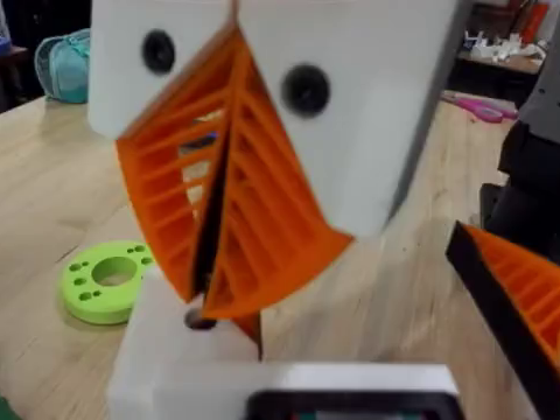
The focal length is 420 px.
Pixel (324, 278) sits 40.7 cm from the camera.
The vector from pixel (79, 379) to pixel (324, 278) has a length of 22.4 cm.
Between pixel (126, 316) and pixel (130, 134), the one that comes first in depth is pixel (130, 134).
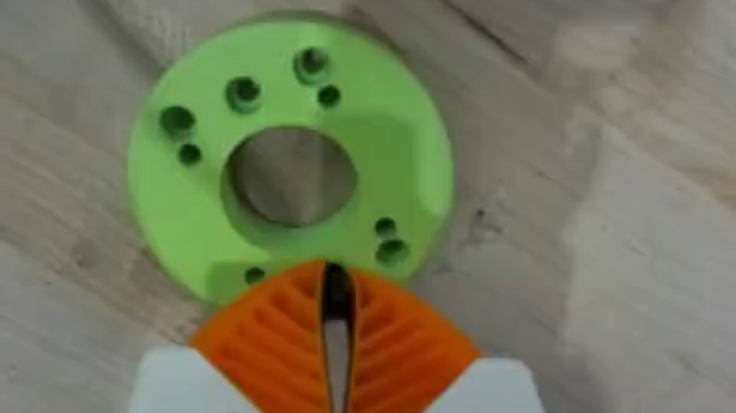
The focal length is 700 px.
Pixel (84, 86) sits 19.9 cm from the camera.
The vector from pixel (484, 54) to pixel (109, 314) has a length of 14.4 cm.
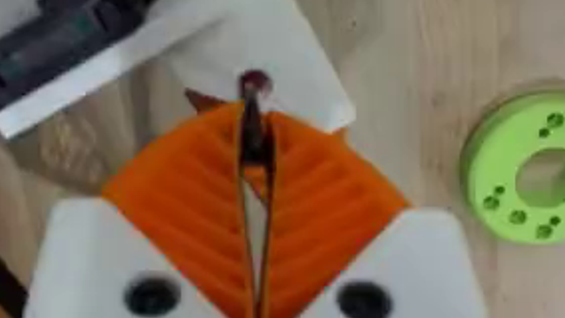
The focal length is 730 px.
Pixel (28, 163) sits 39.9 cm from the camera.
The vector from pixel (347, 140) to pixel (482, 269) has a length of 12.3 cm.
